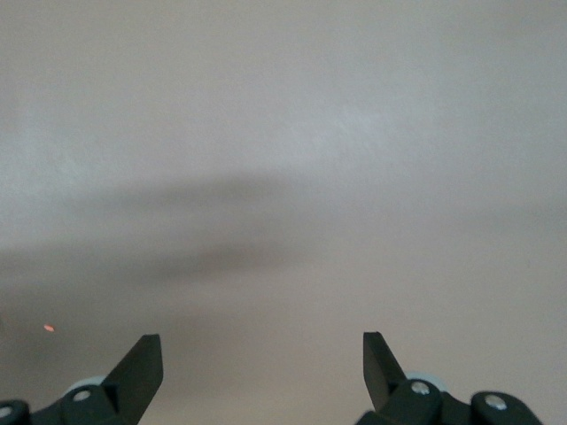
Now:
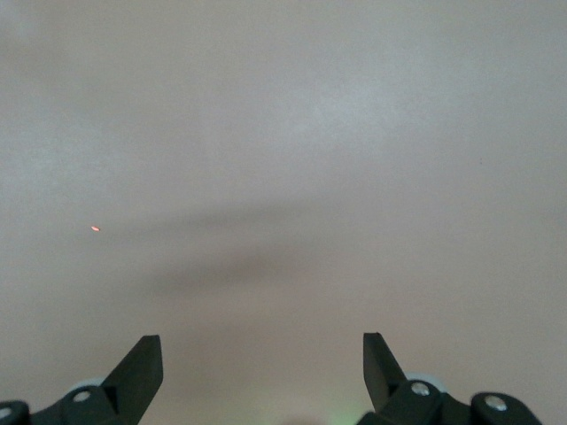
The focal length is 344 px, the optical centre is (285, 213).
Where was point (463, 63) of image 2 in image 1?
[512, 153]
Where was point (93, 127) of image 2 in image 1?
[51, 206]
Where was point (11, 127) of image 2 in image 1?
out of view
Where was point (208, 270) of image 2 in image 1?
[190, 381]
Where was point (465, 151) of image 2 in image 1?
[507, 255]
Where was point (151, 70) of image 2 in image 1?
[129, 140]
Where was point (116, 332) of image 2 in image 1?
out of view
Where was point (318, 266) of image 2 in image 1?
[325, 381]
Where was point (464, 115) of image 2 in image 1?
[509, 214]
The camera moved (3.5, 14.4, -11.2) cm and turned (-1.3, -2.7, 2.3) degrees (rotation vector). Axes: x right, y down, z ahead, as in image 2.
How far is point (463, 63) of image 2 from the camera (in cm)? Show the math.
Same point in image 1: (512, 153)
Lens distortion: small
Without the rotation = (512, 153) rotated by (1.3, 2.7, -2.3) degrees = (534, 133)
Shift in x = 534 - 463 = 71 px
Pixels from centre = 534 - 285 = 249 px
Depth = (focal length · move right - pixels from centre · move ahead) / shift = (344 · 3.5 - 249 · (-11.2)) / 71 = (1204 - (-2788.8)) / 71 = 3992.8 / 71 = 56.2 cm
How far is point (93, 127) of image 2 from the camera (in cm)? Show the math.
Same point in image 1: (51, 206)
Lens distortion: small
Without the rotation = (51, 206) rotated by (1.3, 2.7, -2.3) degrees = (74, 207)
Shift in y = 207 - 127 = 80 px
Pixels from centre = 207 - 213 = -6 px
Depth = (focal length · move down - pixels from centre · move ahead) / shift = (344 · 14.4 - (-6) · (-11.2)) / 80 = (4953.6 - 67.2) / 80 = 4886.4 / 80 = 61.1 cm
